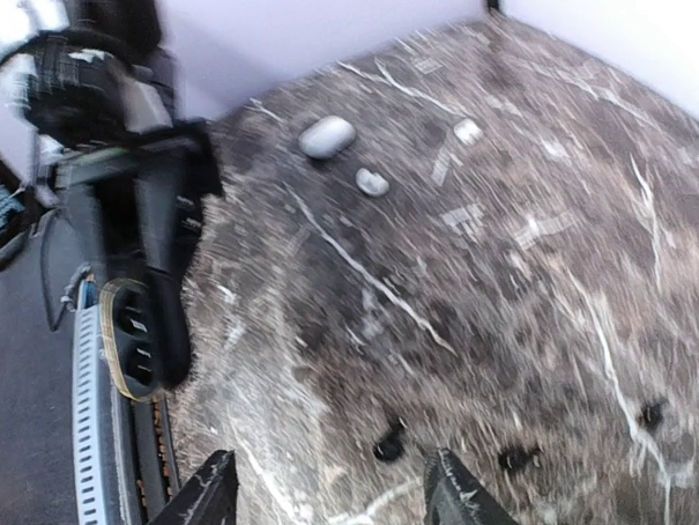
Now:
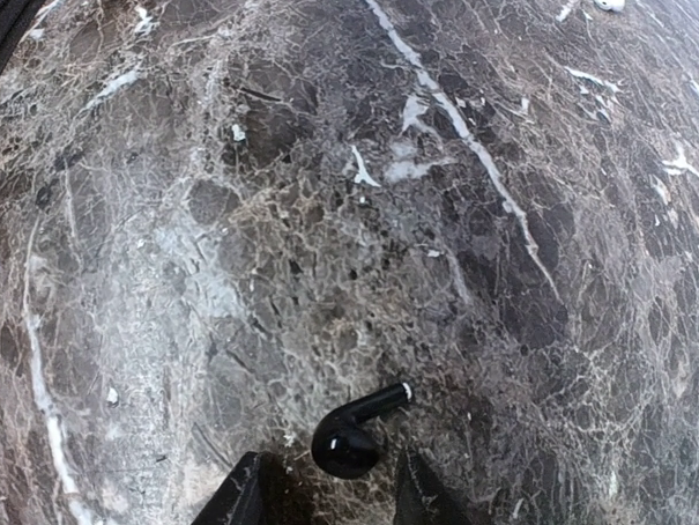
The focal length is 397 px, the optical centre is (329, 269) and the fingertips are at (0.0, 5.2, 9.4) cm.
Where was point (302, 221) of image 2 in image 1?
[337, 366]
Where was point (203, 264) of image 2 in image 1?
[307, 396]
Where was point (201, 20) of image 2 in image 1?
[258, 287]
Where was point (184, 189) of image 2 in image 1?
[288, 371]
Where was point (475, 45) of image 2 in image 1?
[389, 240]
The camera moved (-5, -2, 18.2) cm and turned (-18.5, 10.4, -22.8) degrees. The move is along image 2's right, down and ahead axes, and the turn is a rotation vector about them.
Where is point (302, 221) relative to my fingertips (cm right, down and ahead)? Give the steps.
In image 1: (337, 366)
Lens distortion: small
With the camera's turn undone = (337, 366) rotated by (18.5, -10.4, 22.8) degrees = (253, 221)
Parallax in x = 253 - 302 = -49 px
Pixels from centre = 253 - 329 = -76 px
Depth = (focal length × move right - pixels from centre × move ahead) / parallax = (397 × (-5) - (-76) × 18.2) / (-49) = (-1985 - (-1383.2)) / (-49) = -601.8 / (-49) = 12.3 cm
Right of the camera = (x - centre x) × depth / focal length = (302 - 329) × 12.3 / 397 = -0.8 cm
Down from the camera = (y - centre y) × depth / focal length = (221 - 269) × 12.3 / 397 = -1.5 cm
Offset = (right, down, depth) - fingertips = (-0.8, -1.5, 12.3) - (0.0, 5.2, 9.4) = (-0.8, -6.7, 2.9) cm
Is that point where the fingertips would close? no
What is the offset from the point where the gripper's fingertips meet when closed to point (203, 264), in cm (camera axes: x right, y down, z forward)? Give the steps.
In image 1: (307, 396)
Lens distortion: too large to triangulate
Estimated depth ≈ 11.5 cm
Right of the camera ≈ -3.8 cm
Down from the camera ≈ -0.2 cm
Offset = (right, down, depth) - fingertips = (-3.8, -0.2, 11.5) - (0.0, 5.2, 9.4) = (-3.8, -5.4, 2.1) cm
Is that point where the fingertips would close? no
